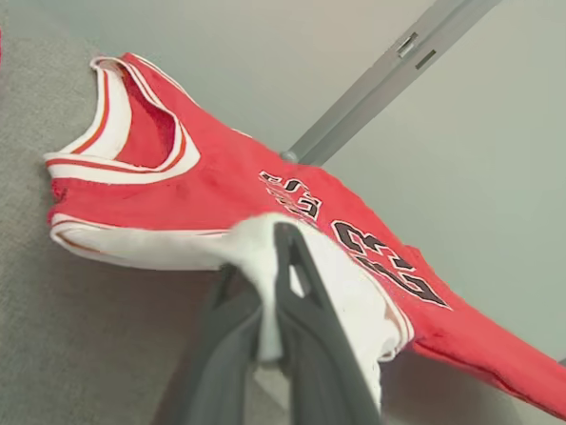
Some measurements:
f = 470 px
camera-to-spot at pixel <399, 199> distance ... 79.6 cm.
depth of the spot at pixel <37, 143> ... 22.7 cm.
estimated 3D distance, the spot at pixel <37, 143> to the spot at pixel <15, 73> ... 5.8 cm.
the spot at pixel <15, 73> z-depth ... 25.2 cm.
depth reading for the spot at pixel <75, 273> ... 19.7 cm.
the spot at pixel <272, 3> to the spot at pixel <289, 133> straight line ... 19.5 cm.
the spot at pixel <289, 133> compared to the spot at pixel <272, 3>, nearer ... The spot at pixel <272, 3>.
